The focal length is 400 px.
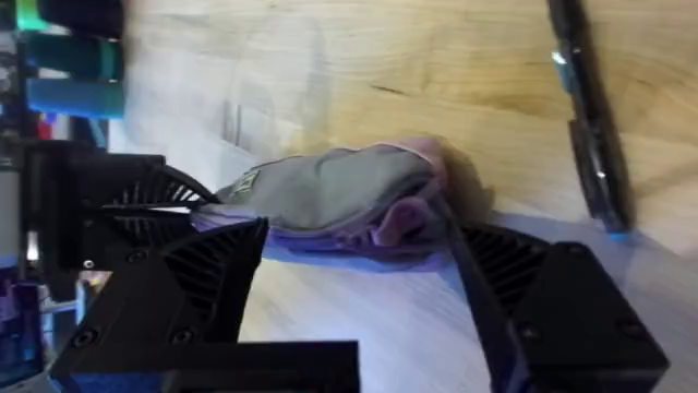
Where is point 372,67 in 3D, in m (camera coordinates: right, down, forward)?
(0.013, -0.089, 0.288)

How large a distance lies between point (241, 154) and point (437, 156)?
10.74 inches

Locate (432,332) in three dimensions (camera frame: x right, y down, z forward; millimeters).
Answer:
(52, 94, 263)

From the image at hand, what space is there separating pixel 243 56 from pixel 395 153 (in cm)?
27.4

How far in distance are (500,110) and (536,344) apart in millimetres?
149

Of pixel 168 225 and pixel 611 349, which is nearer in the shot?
pixel 611 349

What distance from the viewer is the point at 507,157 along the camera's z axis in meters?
0.219

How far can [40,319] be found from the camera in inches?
66.07

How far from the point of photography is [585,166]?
0.184 metres

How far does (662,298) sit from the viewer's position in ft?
0.563

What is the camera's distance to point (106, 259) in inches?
11.51

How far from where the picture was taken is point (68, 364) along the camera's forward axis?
0.098 meters

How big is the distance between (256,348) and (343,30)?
0.877ft

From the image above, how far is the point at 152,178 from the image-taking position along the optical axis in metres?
0.297

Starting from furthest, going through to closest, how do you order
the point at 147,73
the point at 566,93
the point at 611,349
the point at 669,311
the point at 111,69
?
the point at 111,69 > the point at 147,73 > the point at 566,93 > the point at 669,311 > the point at 611,349

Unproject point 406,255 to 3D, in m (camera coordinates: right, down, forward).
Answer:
(0.028, 0.035, 0.212)

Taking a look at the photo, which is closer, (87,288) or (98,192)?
(98,192)

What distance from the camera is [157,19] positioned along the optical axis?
0.609 meters

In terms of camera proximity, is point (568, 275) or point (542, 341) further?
point (568, 275)

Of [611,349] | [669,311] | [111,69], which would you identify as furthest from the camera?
[111,69]

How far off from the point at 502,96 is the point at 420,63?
62 mm

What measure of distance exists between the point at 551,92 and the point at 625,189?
0.058 meters

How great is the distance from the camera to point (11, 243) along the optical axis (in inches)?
10.62
